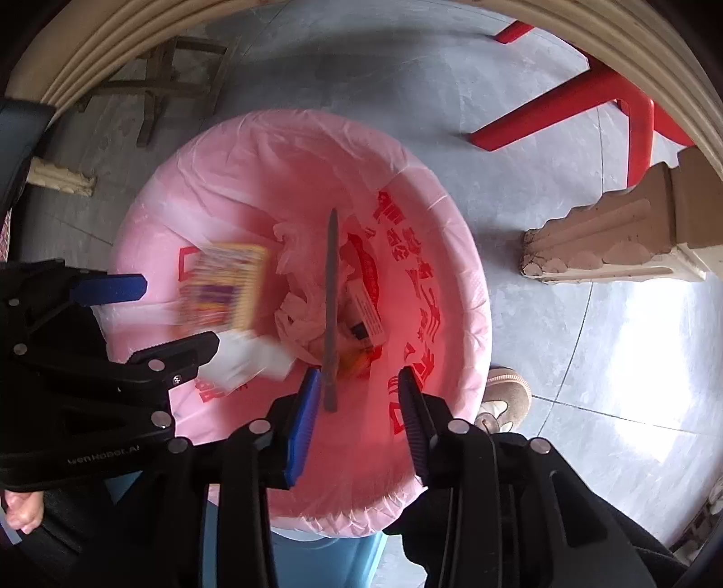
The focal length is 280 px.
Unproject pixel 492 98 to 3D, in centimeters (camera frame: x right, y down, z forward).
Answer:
(23.5, -36.2, 34.3)

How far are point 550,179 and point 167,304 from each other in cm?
53.4

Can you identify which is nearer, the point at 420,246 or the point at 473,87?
the point at 420,246

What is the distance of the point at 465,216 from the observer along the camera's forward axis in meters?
0.367

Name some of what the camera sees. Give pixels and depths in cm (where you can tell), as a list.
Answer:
- red plastic stool (633, 113)
- grey stick (330, 308)
- shoe (505, 398): 30.9 cm
- pink bag (452, 253): 11.2 cm

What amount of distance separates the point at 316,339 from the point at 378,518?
0.211 m

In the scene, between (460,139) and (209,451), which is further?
(460,139)

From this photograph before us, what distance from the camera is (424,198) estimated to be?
0.372 feet

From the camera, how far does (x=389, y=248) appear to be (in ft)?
0.716

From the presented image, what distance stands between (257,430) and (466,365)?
87 mm

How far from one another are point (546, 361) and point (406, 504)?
0.358m

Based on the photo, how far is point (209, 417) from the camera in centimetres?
20.5

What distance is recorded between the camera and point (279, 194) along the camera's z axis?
200 millimetres

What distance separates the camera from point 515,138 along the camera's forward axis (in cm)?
28.9

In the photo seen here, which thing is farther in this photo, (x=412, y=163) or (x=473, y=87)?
(x=473, y=87)

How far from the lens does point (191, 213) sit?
17.7 centimetres

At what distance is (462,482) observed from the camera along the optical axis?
55 millimetres

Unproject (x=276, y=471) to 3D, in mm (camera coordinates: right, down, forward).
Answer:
(-22, 45, 64)
